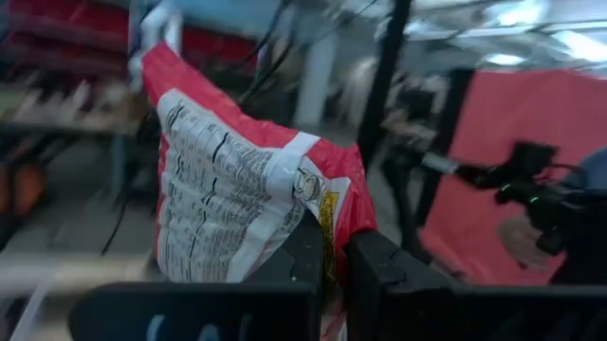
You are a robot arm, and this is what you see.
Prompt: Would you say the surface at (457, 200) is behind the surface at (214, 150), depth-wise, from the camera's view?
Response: Yep.

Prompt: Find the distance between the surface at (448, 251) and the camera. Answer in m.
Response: 2.98

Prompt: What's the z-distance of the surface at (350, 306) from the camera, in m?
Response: 0.08

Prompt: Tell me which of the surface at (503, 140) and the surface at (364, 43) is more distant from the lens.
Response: surface at (364, 43)

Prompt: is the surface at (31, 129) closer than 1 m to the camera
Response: Nope.

